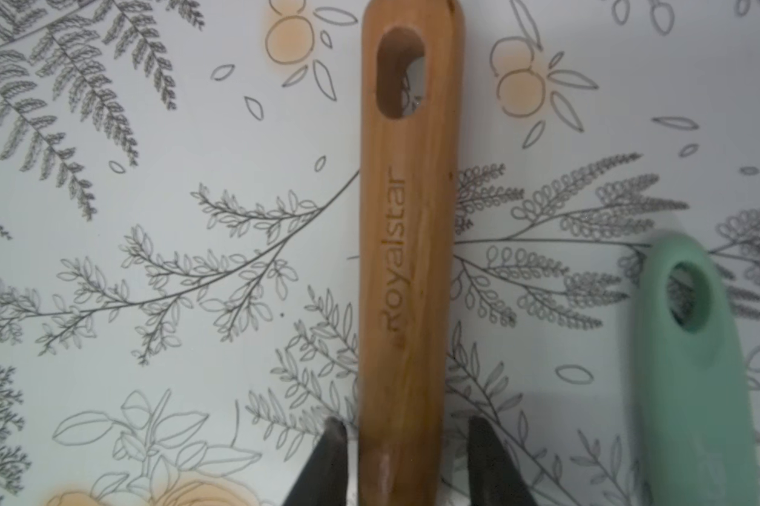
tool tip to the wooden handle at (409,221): 0.050 m.
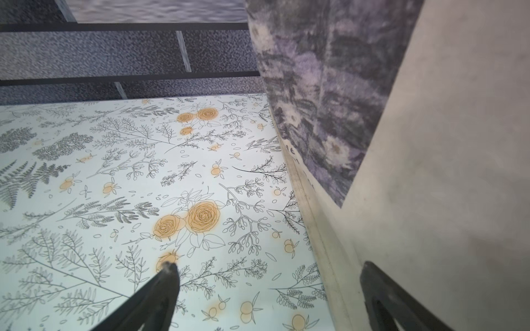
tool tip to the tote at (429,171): 0.085 m.
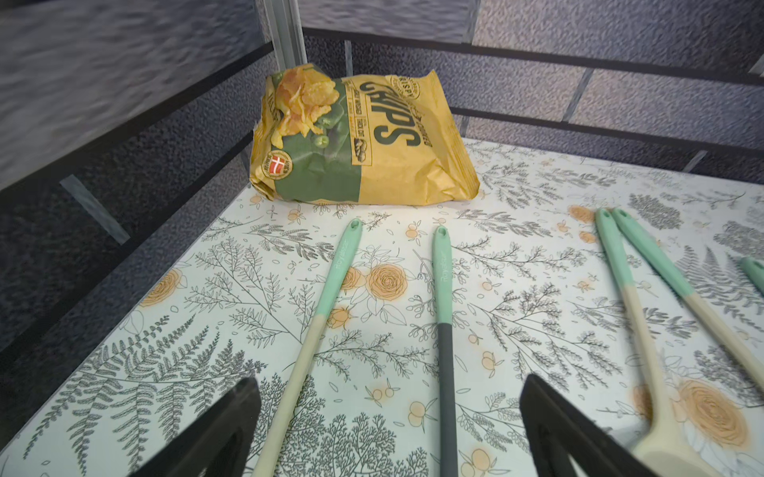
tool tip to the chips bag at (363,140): 0.236 m.
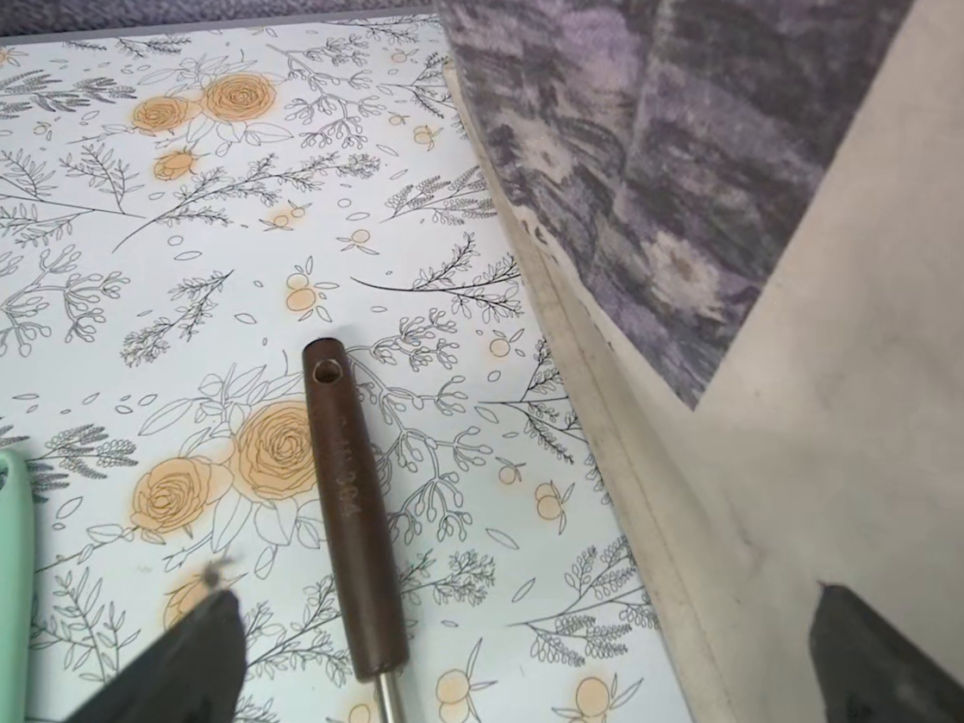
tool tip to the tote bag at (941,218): 0.087 m.
